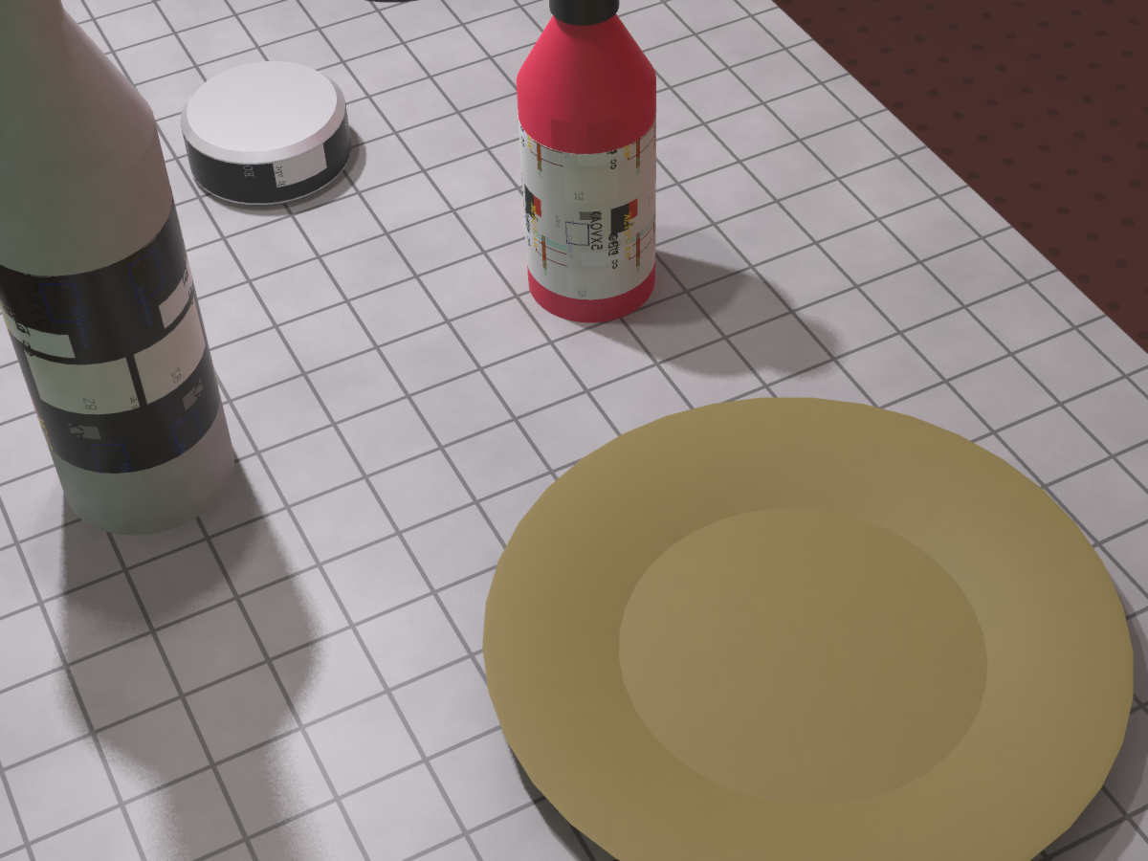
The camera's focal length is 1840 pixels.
Which is nearer to us in this shot, the plate seen at column 806, row 643 or the can seen at column 266, row 133?
Answer:
The plate is closest.
How long would a straight line from the can seen at column 266, row 133 to the plate seen at column 806, row 643 be?
Answer:
Best guess: 39.2 centimetres.
How far is the spot at column 160, row 507 from where the picture was taken?
Answer:
Roughly 78.7 centimetres.
is the spot at column 154, row 99 more distant from the lens than the spot at column 164, row 328
Answer:
Yes
How far is the spot at column 178, row 87 away from the spot at column 576, row 94?
Answer:
32.0 centimetres
In the actual world, the spot at column 160, row 507 is how far from the spot at column 164, row 328?
Answer:
It's about 9.5 centimetres.
How far is the spot at column 178, row 87 from where the picture was taken?
Answer:
Roughly 101.9 centimetres.
Can you tell me whether the spot at column 576, row 94 or the spot at column 664, row 152 is closer to the camera?
Answer:
Should be the spot at column 576, row 94.
